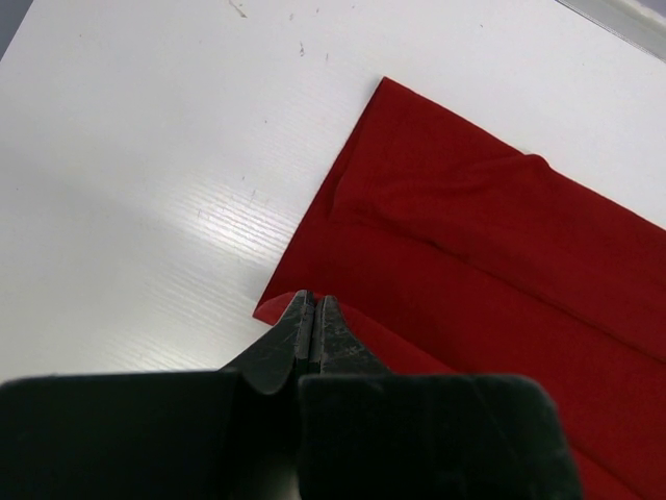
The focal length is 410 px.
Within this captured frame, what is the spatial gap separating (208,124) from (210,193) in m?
0.050

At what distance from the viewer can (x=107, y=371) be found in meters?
0.284

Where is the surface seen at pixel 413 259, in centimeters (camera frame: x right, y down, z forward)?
(5.8, 0.3, 30.4)

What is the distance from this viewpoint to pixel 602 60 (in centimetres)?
32.3

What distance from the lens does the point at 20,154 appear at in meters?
0.280

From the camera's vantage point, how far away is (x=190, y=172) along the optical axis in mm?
292

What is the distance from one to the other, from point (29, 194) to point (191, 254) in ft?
0.389

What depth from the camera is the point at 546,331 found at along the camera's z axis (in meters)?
0.313

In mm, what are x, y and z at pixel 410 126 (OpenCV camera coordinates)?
(56, -97, 304)

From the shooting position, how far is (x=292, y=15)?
11.83 inches

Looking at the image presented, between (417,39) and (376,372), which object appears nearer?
(376,372)

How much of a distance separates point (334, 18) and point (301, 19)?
0.082 feet

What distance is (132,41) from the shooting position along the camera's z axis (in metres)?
0.289

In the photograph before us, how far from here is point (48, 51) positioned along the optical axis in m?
0.283

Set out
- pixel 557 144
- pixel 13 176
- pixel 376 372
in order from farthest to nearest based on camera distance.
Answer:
1. pixel 557 144
2. pixel 13 176
3. pixel 376 372

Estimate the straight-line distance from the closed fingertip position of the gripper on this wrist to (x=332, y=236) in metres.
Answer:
0.152

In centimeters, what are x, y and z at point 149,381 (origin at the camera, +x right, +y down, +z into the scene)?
(-1.6, 1.1, 3.4)

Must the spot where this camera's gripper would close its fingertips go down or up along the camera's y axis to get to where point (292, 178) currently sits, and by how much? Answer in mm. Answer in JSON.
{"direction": "up", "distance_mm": 73}

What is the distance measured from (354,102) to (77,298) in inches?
9.59

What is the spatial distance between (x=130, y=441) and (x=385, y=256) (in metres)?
0.276

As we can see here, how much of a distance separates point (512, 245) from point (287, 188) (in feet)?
0.569

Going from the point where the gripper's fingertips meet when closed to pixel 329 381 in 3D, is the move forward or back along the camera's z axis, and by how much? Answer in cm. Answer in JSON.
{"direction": "back", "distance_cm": 11.5}

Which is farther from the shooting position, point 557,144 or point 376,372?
point 557,144

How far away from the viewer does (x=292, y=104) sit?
0.983 feet

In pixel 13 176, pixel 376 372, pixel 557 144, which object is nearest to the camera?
pixel 376 372

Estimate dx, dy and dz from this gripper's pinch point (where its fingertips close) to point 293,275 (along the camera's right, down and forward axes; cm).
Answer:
(-2.5, -0.2, 14.6)
